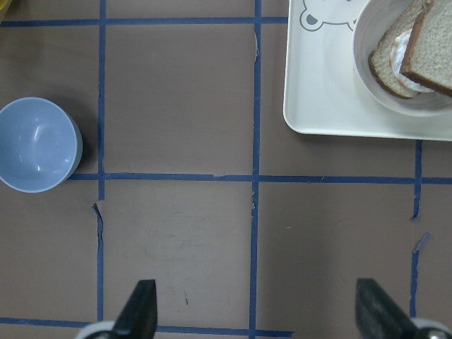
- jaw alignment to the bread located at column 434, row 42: 26 cm to the right, then 20 cm up
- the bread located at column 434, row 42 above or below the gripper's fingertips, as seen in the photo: above
